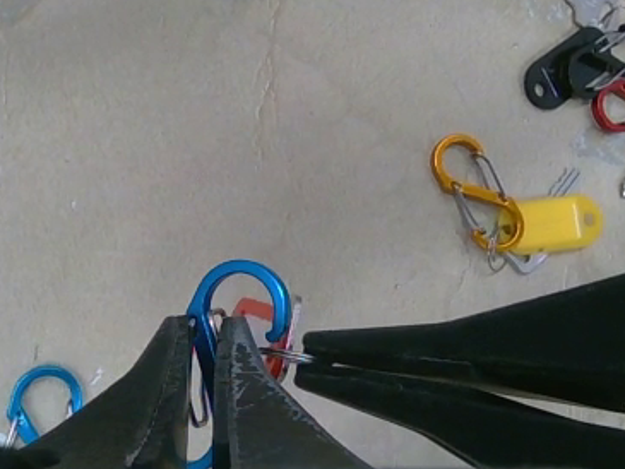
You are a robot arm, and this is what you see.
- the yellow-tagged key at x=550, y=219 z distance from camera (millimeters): 282
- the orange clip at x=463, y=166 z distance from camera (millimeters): 278
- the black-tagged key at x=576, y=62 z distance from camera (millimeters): 294
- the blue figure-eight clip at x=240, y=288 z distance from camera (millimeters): 242
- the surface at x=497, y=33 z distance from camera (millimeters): 288
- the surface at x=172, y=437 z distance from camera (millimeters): 83
